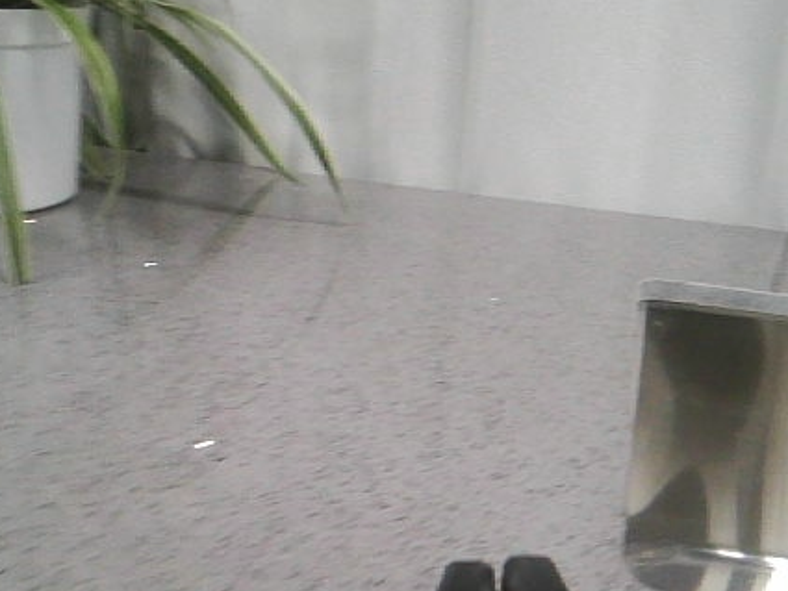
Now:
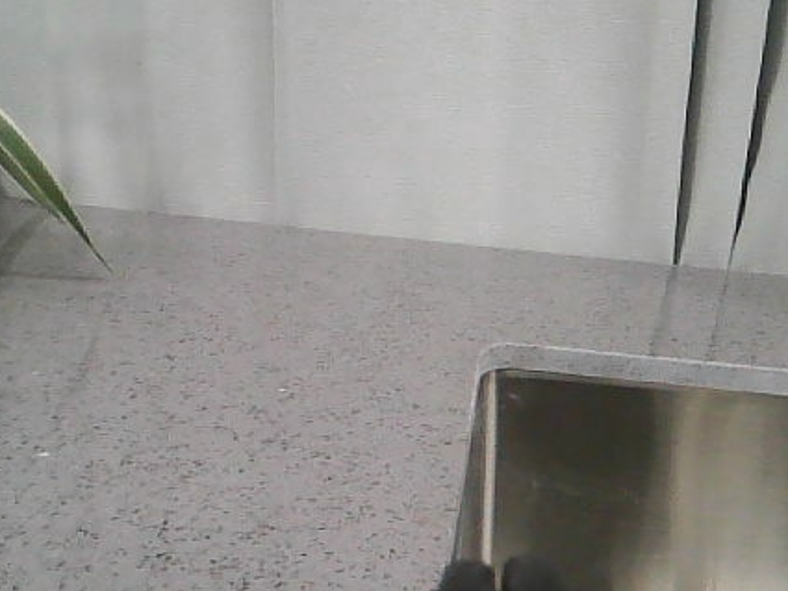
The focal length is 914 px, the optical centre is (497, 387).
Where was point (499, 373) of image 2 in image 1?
[648, 303]
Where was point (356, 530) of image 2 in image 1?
[567, 376]
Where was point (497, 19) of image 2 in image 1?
[653, 25]
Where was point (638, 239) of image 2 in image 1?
[762, 210]
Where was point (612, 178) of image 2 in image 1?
[742, 158]
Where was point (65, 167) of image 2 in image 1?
[296, 143]
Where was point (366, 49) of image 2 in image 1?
[544, 49]
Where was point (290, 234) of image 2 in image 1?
[472, 199]
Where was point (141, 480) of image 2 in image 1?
[415, 340]
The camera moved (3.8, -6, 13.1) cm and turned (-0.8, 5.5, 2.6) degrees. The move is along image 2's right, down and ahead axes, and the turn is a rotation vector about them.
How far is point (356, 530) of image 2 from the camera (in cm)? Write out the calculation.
Same point in image 1: (567, 376)
Lens distortion: small
Without the rotation = (567, 376) rotated by (0.8, -5.5, -2.6) degrees = (478, 362)
Disparity in y = 362 - 530 = -168 px
Pixels from centre = 362 - 387 = -25 px
Depth = (focal length * move down - pixels from centre * move ahead) / disparity = (914 * (-6) - (-25) * 13.1) / (-168) = (-5484 - (-327.5)) / (-168) = -5156.5 / (-168) = 30.7 cm
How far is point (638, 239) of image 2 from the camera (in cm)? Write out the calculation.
Same point in image 1: (762, 210)
Lens distortion: small
Without the rotation = (762, 210) rotated by (0.8, -5.5, -2.6) degrees = (661, 191)
Disparity in y = 191 - 239 = -48 px
Pixels from centre = 191 - 387 = -196 px
Depth = (focal length * move down - pixels from centre * move ahead) / disparity = (914 * (-6) - (-196) * 13.1) / (-48) = (-5484 - (-2567.6)) / (-48) = -2916.4 / (-48) = 60.8 cm
